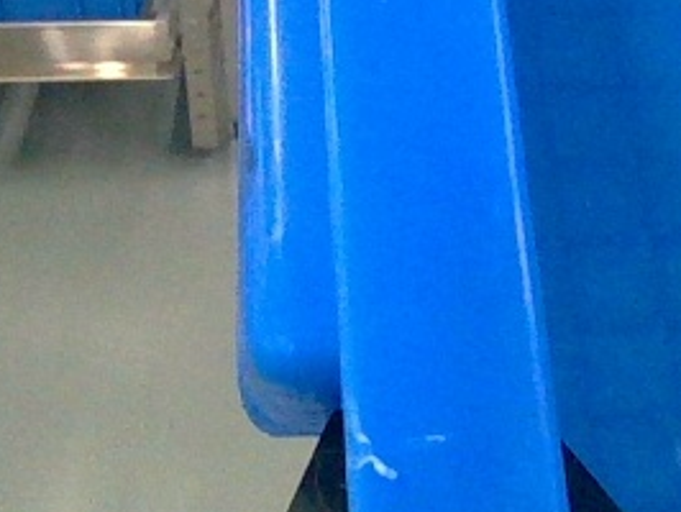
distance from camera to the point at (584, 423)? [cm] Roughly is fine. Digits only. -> 24
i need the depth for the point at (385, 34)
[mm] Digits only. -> 80
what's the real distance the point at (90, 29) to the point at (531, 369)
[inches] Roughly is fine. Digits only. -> 64
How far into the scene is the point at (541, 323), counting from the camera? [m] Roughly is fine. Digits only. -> 0.07
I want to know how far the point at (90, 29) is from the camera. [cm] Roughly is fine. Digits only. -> 160
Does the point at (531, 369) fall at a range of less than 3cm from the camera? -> No
